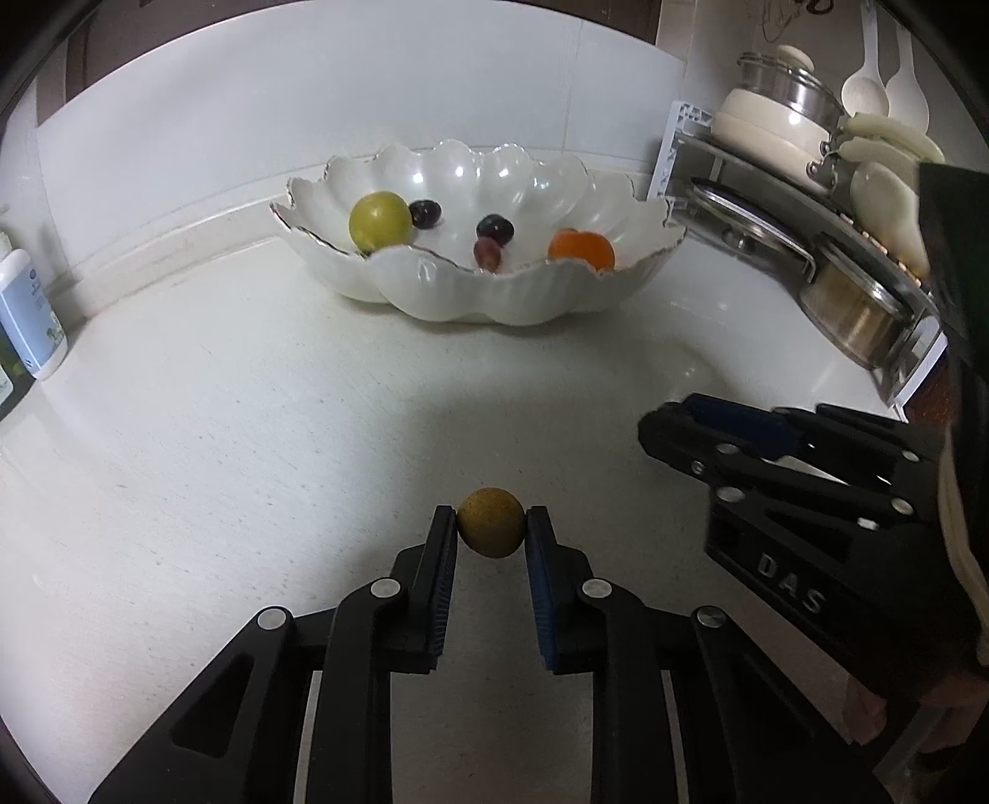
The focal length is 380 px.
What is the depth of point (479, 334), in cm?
21.7
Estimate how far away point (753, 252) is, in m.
0.40
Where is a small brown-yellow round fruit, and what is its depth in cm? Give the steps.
Location: (492, 523)
Opposite edges: (491, 487), (491, 558)
Apparent size = 558 - 487 = 71 px
Real size: about 2.2 cm
Depth = focal length * real size / apparent size = 380 * 2.2 / 71 = 11.8 cm
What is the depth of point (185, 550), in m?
0.12
